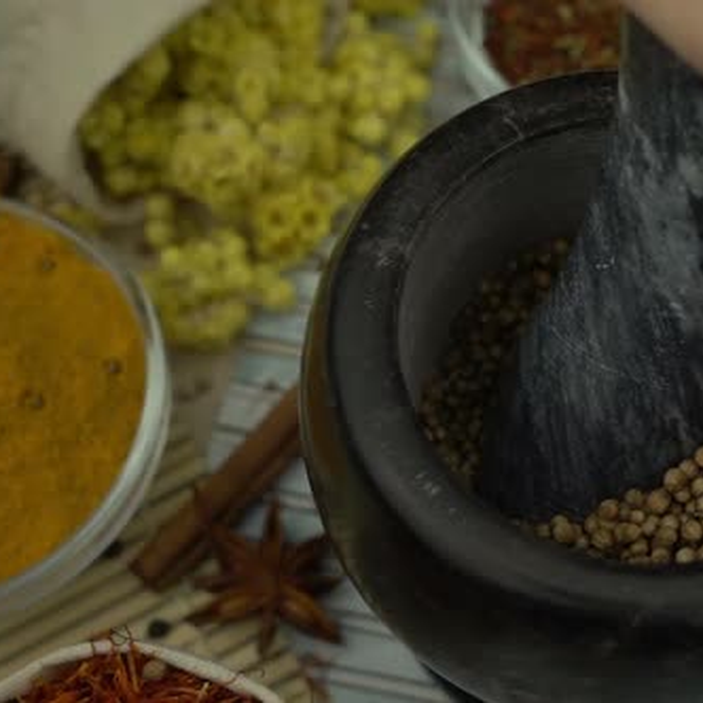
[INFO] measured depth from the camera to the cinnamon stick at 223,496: 0.439 m
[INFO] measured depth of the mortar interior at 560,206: 0.373 m
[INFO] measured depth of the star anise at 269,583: 0.427 m
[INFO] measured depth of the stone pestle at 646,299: 0.329 m
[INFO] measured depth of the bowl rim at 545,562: 0.312 m
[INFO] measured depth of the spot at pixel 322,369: 0.329 m
